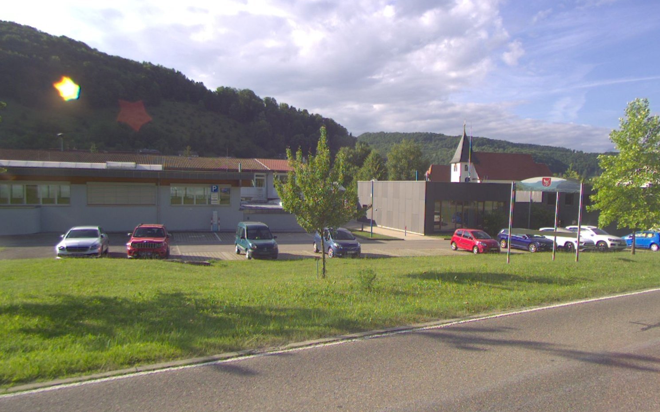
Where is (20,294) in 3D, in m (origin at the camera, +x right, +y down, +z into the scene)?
(-6.27, 1.73, 8.74)

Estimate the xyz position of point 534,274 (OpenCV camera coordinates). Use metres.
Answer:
(5.75, 1.86, 12.39)

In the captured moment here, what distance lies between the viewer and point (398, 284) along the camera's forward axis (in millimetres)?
10682

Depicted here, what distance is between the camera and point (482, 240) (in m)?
28.0

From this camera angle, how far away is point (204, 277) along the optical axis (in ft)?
42.4

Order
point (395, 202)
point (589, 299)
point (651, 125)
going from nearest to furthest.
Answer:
point (589, 299) < point (651, 125) < point (395, 202)

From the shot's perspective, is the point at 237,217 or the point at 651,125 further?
the point at 237,217

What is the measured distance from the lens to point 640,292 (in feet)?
27.1

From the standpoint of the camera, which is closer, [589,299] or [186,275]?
[589,299]

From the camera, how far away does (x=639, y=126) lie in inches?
905

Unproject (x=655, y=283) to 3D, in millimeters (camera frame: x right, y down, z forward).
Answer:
(6916, 1601, 9419)

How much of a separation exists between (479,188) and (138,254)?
34115mm

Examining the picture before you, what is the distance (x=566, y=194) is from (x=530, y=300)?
169 feet

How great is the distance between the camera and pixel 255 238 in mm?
22769

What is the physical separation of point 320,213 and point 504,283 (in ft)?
18.2

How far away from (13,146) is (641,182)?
205 feet

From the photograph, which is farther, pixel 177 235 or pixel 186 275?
pixel 177 235

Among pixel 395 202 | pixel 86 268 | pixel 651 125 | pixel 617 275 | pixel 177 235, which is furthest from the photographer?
pixel 395 202

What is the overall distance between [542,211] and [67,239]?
41.1 m

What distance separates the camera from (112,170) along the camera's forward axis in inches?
1296

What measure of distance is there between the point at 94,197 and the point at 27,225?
15.5 ft

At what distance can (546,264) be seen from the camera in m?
14.7

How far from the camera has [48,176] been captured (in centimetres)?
3226
